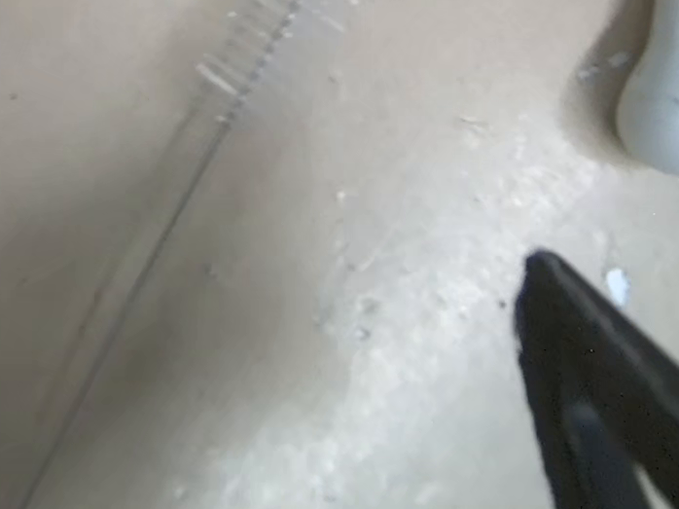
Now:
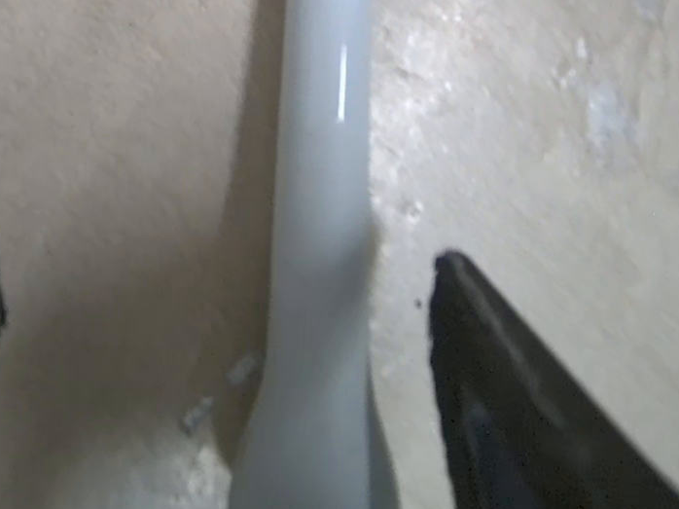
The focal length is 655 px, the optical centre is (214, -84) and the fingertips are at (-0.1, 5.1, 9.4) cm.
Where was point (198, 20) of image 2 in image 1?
out of view
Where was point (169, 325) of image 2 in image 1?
[579, 15]
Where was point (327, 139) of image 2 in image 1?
out of view
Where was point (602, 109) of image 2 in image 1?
out of view
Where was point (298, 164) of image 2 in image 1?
out of view
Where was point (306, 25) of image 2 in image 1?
out of view
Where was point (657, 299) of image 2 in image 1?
out of view
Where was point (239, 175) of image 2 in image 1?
out of view
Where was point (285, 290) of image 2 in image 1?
out of view
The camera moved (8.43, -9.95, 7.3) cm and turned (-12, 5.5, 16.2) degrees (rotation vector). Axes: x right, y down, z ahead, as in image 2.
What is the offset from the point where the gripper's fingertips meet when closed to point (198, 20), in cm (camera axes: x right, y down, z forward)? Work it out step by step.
Match in image 1: out of view, so can't triangulate
Depth by eye ~ 11.1 cm
Right of the camera = (x - centre x) * depth / focal length = (198 - 214) * 11.1 / 655 = -0.3 cm
Down from the camera = (y - centre y) * depth / focal length = (20 - (-84)) * 11.1 / 655 = 1.8 cm
Offset = (right, down, depth) - fingertips = (-0.3, 1.8, 11.1) - (-0.1, 5.1, 9.4) = (-0.2, -3.3, 1.7) cm
Between the fingers? no
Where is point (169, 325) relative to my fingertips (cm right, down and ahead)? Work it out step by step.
Match in image 1: (579, 15)
Lens distortion: small
With the camera's turn undone = (579, 15) rotated by (12, -5.5, -16.2) degrees = (497, -215)
Shift in y = -215 - 325 = -540 px
Pixels from centre = -215 - (-84) = -131 px
Depth = (focal length * move down - pixels from centre * move ahead) / shift = (655 * (-9.95) - (-131) * 7.3) / (-540) = (-6517.25 - (-956.3)) / (-540) = -5560.95 / (-540) = 10.3 cm
Right of the camera ~ -0.7 cm
Down from the camera ~ 6.0 cm
Offset = (right, down, depth) - fingertips = (-0.7, 6.0, 10.3) - (-0.1, 5.1, 9.4) = (-0.6, 0.9, 0.9) cm
Between the fingers? maybe
